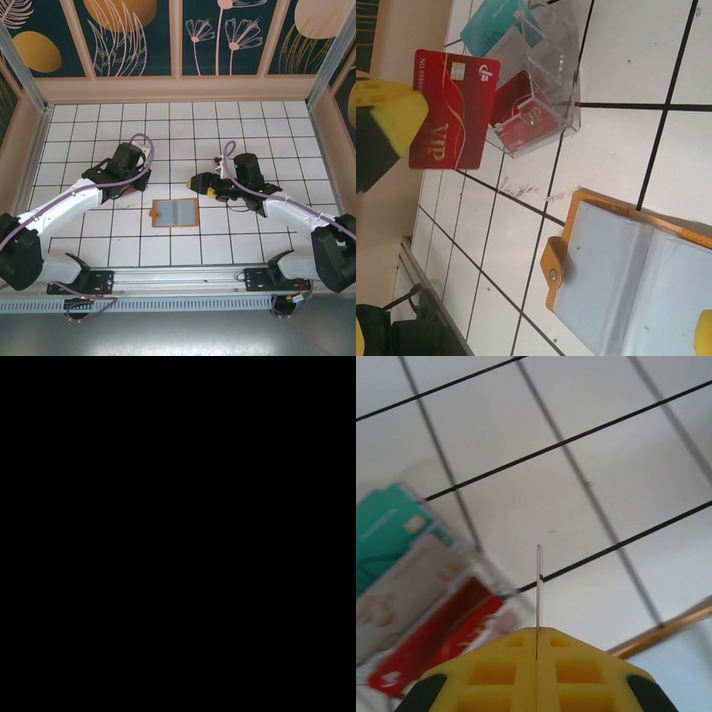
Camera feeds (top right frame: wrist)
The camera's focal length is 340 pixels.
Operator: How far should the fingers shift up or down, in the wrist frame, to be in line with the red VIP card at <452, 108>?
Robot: Up by 3.0 cm.
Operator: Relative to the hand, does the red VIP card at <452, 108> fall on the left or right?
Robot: Left.
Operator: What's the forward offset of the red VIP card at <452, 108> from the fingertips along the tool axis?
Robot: Approx. 16.2 cm.
